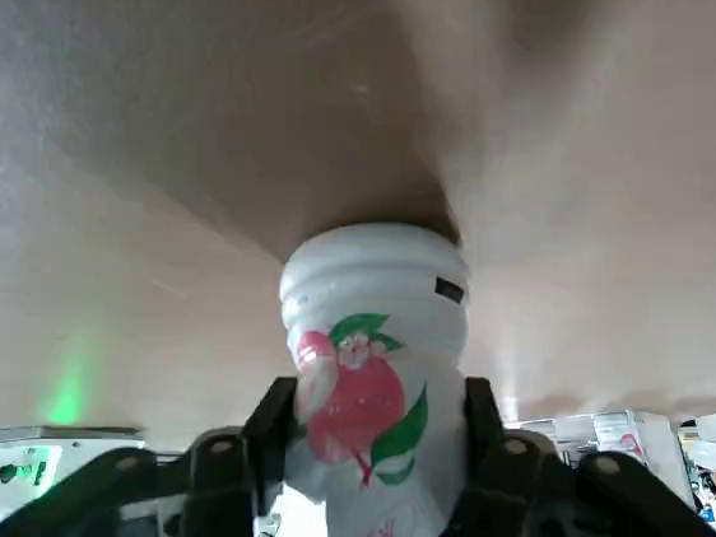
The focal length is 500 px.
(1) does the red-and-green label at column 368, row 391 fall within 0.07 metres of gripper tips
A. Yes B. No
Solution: A. Yes
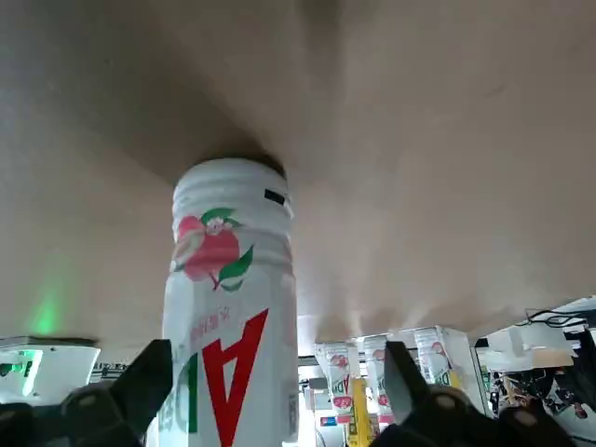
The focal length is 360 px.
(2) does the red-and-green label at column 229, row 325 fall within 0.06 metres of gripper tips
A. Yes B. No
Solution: A. Yes
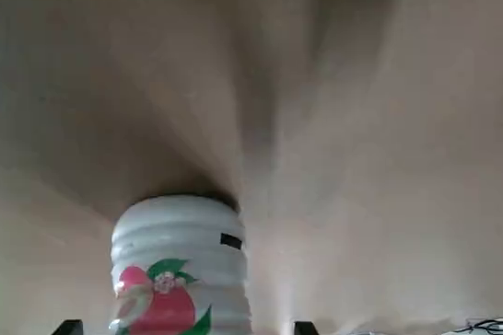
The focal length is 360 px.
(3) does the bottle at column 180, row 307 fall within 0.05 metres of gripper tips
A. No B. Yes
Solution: B. Yes
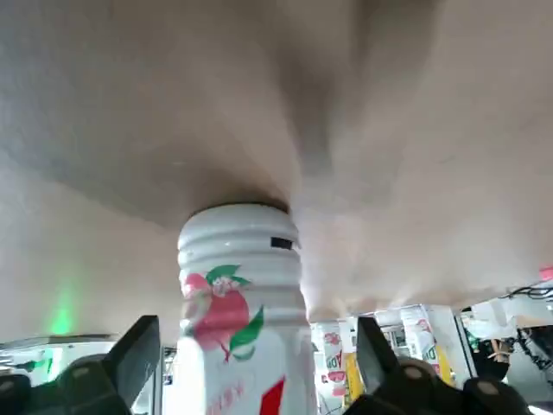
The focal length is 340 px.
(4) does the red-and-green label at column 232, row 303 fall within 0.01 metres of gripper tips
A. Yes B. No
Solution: B. No
